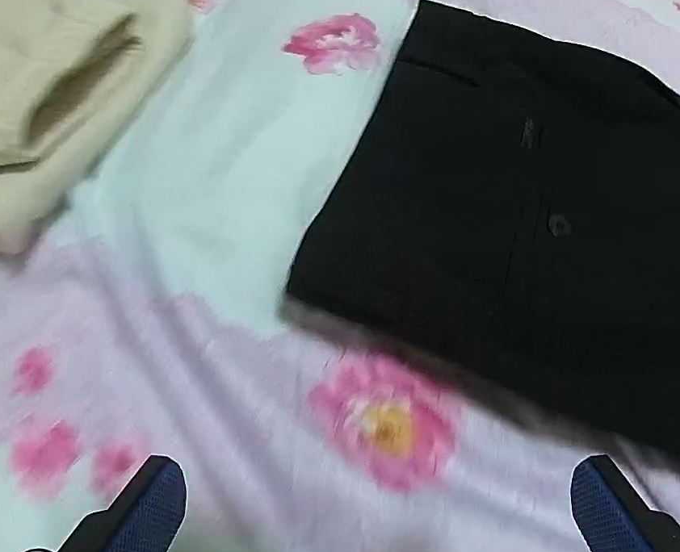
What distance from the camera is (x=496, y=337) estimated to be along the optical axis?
23.0 centimetres

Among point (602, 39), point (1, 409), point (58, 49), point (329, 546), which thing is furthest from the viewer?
point (602, 39)

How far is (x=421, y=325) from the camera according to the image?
23.1cm

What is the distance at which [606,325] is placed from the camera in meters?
0.235

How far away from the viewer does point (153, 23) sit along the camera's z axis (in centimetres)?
33.5

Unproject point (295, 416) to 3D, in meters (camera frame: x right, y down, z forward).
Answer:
(-0.020, 0.061, 0.211)

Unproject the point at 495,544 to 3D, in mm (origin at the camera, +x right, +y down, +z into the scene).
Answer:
(66, 114, 183)

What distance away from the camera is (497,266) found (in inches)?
9.79

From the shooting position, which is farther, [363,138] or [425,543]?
[363,138]

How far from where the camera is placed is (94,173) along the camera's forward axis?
0.947 ft

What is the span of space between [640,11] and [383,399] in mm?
454

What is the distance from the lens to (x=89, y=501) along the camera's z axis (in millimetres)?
195

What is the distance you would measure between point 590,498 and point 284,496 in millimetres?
138

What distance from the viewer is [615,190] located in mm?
276

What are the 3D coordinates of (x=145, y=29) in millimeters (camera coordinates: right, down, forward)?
(-151, -192, 330)

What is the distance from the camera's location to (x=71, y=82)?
281mm

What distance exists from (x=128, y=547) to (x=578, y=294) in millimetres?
239

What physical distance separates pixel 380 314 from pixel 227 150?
0.440 ft

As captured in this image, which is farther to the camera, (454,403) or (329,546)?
(454,403)

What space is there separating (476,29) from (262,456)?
0.972 ft

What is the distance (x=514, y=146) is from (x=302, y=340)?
0.174 metres

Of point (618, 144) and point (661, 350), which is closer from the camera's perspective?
point (661, 350)

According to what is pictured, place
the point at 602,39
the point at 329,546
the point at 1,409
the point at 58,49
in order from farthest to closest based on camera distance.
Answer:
the point at 602,39, the point at 58,49, the point at 1,409, the point at 329,546
